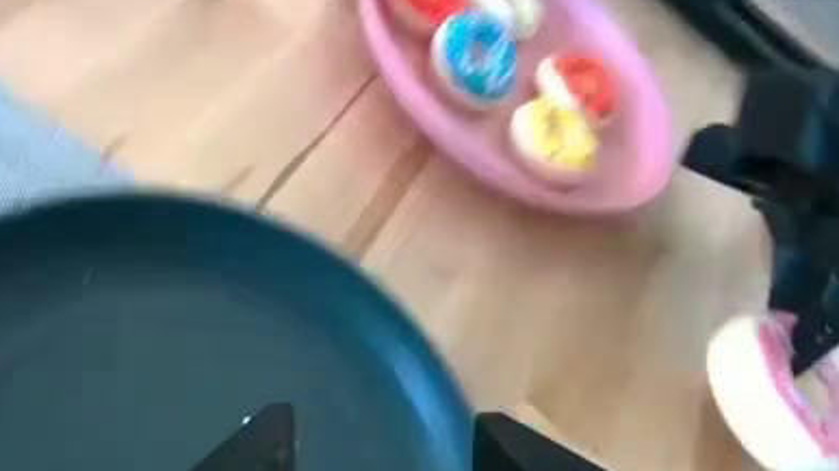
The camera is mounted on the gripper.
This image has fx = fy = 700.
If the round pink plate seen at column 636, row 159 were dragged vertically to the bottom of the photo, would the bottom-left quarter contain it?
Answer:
No
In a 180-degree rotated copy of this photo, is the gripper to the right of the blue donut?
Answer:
Yes
